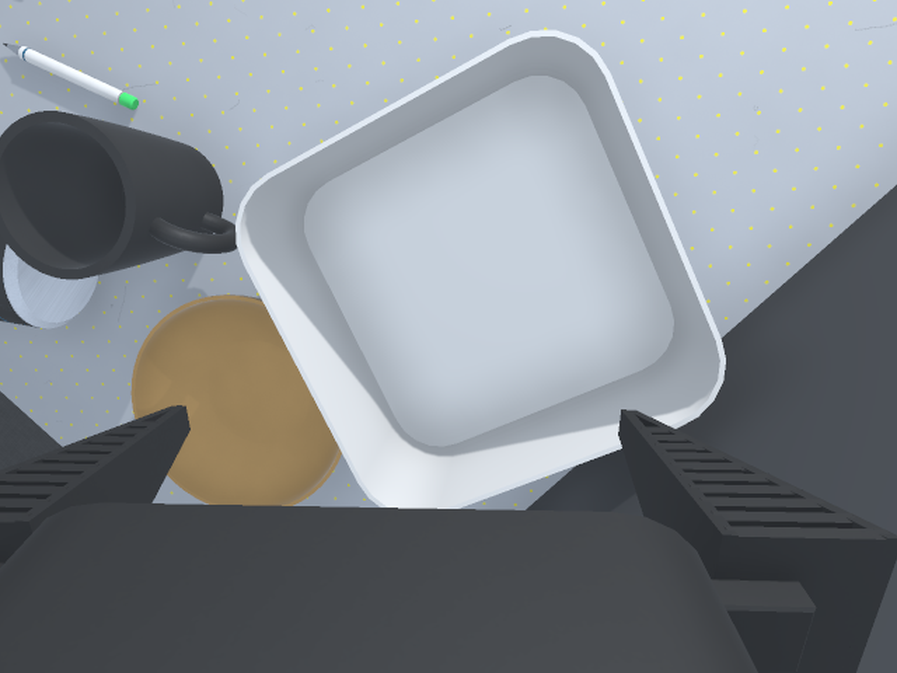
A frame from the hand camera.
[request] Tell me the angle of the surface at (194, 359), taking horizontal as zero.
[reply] 27°
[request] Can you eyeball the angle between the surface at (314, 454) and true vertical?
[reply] 55°
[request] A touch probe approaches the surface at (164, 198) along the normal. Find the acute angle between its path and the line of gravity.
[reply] 88°
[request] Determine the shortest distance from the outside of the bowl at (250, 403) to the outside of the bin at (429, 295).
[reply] 0.4cm
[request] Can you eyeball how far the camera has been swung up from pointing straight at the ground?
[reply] 15°
